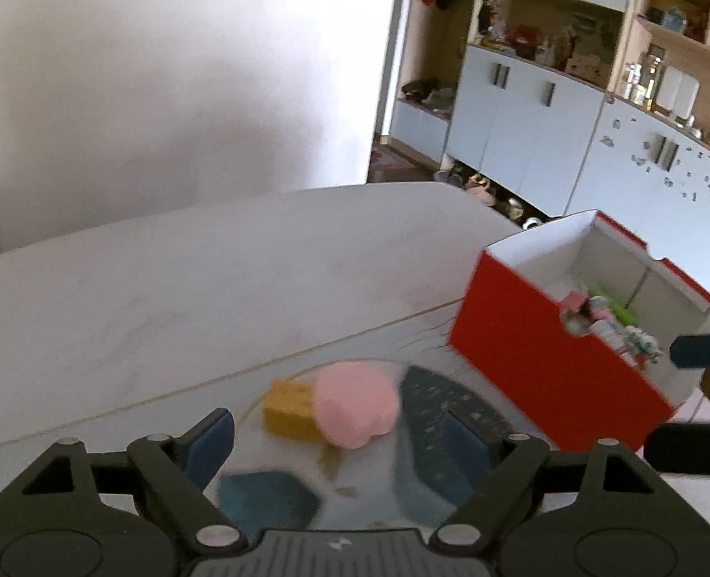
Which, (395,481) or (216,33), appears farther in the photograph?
(216,33)

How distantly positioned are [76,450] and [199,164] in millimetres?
1118

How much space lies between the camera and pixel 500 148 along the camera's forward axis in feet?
7.22

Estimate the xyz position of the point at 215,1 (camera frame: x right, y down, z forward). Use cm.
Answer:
(-33.7, -72.6, 79.5)

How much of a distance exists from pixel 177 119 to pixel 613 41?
2.19m

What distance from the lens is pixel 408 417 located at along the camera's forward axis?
310mm

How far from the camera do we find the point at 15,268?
0.36 meters

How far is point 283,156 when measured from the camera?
115.7 cm

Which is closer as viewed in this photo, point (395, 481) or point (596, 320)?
point (395, 481)

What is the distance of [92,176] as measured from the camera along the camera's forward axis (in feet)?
3.00

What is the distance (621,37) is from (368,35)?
1396mm

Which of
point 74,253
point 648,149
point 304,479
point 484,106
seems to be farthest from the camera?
point 484,106

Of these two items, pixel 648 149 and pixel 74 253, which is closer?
pixel 74 253

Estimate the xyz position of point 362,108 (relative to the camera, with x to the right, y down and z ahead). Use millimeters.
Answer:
(28, -552, 1170)

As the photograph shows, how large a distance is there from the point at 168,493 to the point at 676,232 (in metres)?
2.06

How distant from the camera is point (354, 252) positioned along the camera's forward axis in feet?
1.55

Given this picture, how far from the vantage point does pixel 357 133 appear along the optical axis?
3.995 feet

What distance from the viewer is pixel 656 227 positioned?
1515 mm

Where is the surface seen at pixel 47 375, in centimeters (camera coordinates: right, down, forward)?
(-26.5, 7.3, 27.5)

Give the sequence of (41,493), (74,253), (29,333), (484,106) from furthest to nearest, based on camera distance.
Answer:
(484,106) → (74,253) → (29,333) → (41,493)

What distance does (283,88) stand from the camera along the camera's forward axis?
1028 mm

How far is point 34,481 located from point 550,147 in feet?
7.56

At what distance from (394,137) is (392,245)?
8.917 ft
